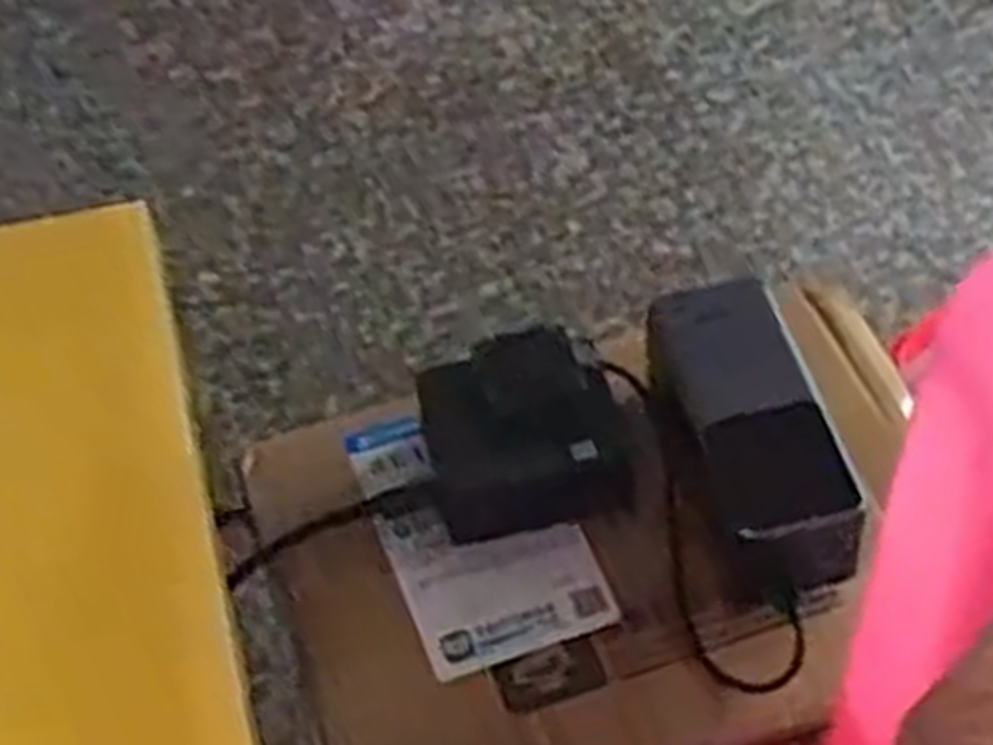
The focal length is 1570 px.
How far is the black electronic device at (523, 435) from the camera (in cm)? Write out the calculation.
Edge pixels: (428, 451), (620, 410)
Actual size ≈ 8.0 cm
Size in the image = √((620 − 428)² + (451 − 410)²) = 196 px
Distance = focal length × actual size / size in the image = 1570 × 8.0 / 196 = 64.1 cm
